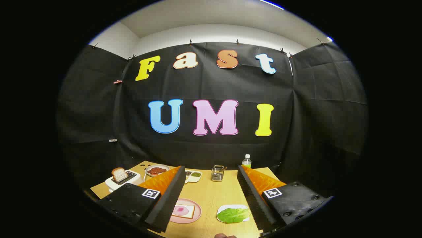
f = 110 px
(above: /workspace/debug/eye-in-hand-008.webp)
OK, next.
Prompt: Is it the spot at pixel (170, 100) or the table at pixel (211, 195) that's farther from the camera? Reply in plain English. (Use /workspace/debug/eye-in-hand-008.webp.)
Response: The spot at pixel (170, 100) lies farther out.

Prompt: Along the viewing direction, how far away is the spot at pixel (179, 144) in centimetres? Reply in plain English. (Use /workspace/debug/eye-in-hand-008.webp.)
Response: Somewhere near 85.8 centimetres.

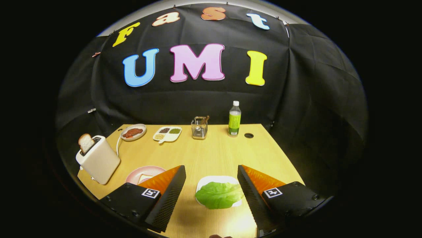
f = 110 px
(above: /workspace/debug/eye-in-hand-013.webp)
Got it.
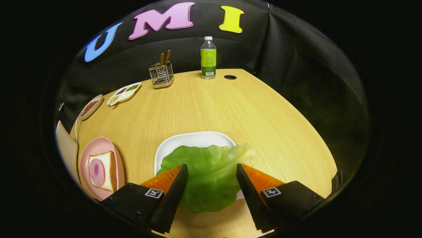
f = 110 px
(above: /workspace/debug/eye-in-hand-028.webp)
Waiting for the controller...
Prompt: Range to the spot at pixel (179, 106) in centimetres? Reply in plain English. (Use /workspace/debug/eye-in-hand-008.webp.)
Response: The camera is 84.2 centimetres from the spot at pixel (179, 106).

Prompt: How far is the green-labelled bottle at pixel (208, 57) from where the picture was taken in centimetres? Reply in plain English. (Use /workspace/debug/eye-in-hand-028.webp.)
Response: Its depth is about 33.2 centimetres.

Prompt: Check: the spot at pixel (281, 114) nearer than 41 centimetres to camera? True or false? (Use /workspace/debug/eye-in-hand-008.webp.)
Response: false

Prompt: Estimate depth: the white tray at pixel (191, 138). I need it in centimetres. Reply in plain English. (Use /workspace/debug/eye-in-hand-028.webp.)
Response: Estimated at 18.8 centimetres.

